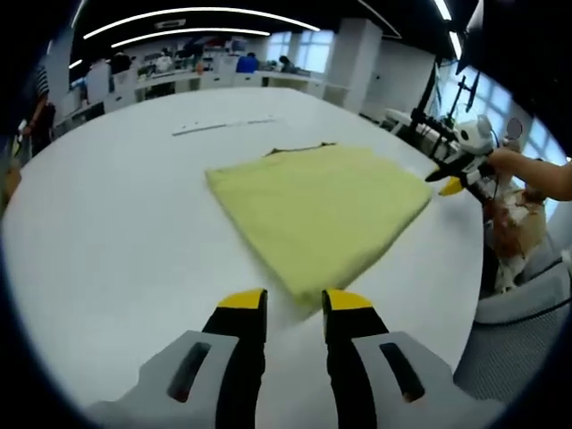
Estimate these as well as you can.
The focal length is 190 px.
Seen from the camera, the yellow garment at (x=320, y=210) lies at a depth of 22 cm.
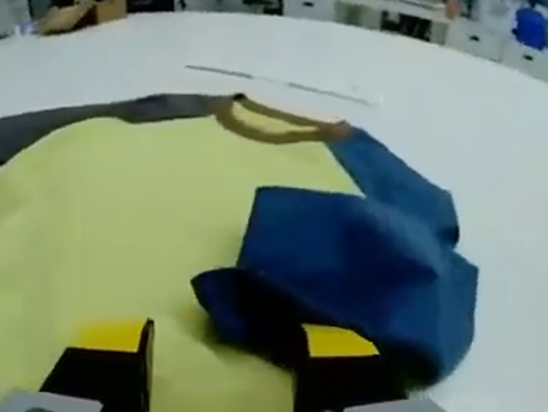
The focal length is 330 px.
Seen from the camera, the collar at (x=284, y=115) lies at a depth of 32 cm.
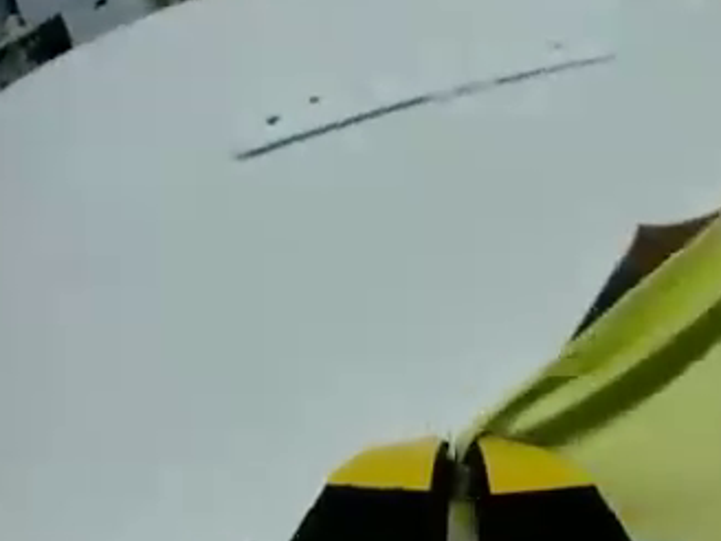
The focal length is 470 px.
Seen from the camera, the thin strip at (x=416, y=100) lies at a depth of 29 cm.
